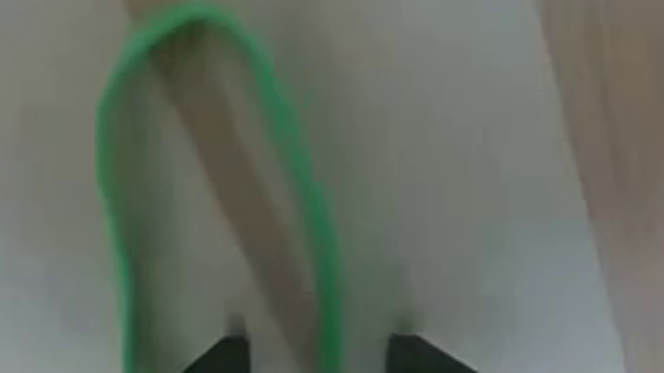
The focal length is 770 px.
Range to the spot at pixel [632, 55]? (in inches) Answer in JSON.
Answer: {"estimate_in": 3.8}
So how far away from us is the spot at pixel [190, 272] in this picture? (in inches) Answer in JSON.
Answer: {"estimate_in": 4.1}
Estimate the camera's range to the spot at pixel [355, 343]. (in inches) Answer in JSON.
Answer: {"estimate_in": 4.3}
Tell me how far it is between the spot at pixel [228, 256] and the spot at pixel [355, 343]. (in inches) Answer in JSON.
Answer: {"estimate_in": 0.9}
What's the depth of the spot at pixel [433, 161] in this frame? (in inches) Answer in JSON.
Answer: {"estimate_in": 3.9}
